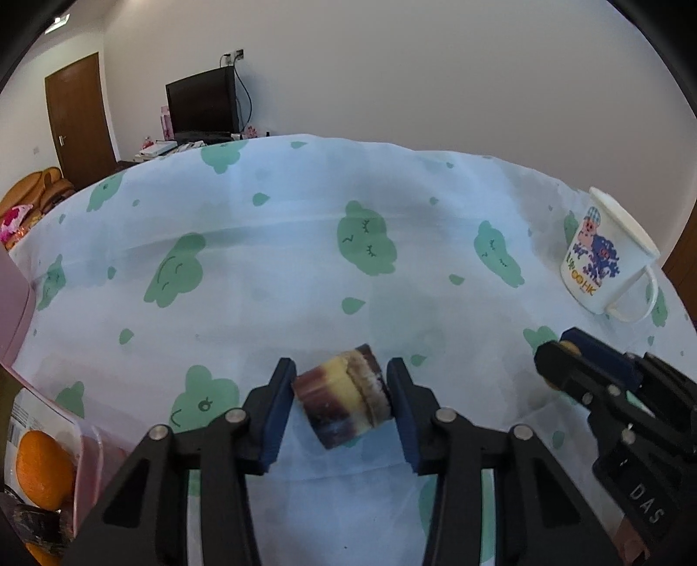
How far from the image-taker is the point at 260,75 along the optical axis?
1.027 meters

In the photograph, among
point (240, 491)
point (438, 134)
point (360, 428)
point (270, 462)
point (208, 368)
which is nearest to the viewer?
point (240, 491)

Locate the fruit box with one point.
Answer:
(52, 461)

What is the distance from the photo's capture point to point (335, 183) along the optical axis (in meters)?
0.199

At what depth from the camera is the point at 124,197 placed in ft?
0.552

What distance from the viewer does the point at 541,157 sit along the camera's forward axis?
0.732 m

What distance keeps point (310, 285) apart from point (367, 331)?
0.048 m

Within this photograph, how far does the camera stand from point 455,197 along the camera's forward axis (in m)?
0.207

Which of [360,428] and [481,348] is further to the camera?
[481,348]

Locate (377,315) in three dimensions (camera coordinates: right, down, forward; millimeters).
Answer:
(22, 10, 158)

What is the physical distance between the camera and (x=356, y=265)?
18.4 centimetres

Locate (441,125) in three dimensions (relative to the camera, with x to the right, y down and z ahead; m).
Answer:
(0.415, -0.717, 0.877)

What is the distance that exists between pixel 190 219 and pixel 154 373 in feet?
0.405

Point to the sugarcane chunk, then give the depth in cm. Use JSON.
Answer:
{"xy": [342, 402], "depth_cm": 9.1}

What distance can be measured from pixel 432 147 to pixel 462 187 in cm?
98.0

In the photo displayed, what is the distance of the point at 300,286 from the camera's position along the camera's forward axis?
0.551 ft

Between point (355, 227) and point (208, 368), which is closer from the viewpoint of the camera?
point (208, 368)

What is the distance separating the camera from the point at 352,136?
43.38 inches

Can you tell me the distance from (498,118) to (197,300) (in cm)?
115.5
